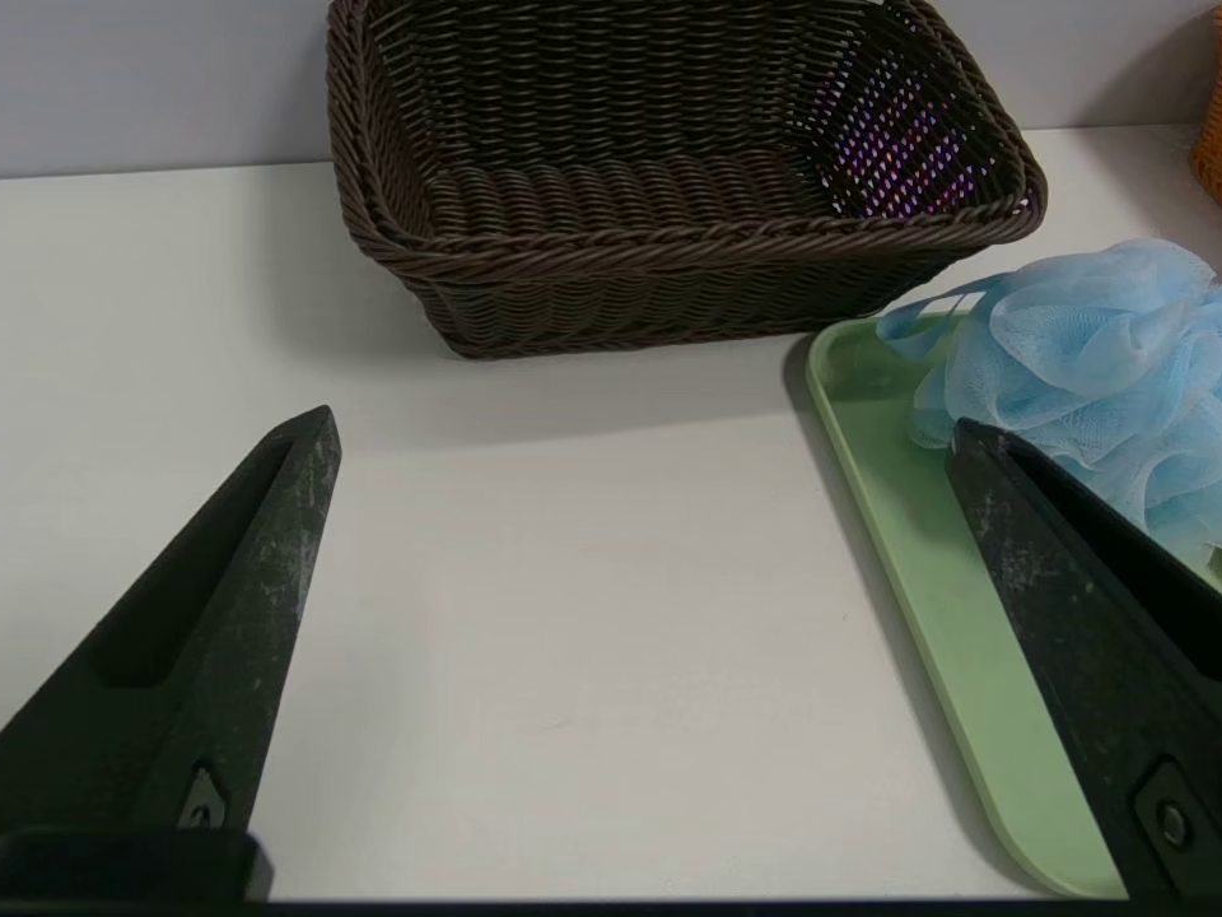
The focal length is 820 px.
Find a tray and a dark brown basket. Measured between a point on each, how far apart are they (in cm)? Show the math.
Tray: at (863, 383), depth: about 40.4 cm
Dark brown basket: at (643, 173), depth: about 47.0 cm
Difference across the image: about 16.4 cm
Depth difference = 47.0 - 40.4 = 6.6 cm
Distance = sqrt(difference across the image^2 + depth difference^2) = sqrt(16.4^2 + 6.6^2) = 17.7 cm
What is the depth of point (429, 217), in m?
0.43
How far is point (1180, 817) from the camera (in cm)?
7.6
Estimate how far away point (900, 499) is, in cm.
37.0
